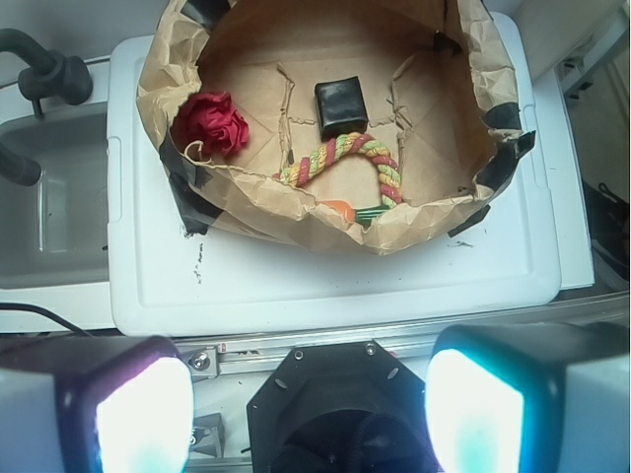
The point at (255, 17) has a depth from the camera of 28 cm.
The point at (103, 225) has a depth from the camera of 30 cm.
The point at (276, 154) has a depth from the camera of 30 cm.
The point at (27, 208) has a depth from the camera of 30 cm.
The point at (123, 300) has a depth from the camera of 29 cm.
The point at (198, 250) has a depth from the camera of 29 cm.
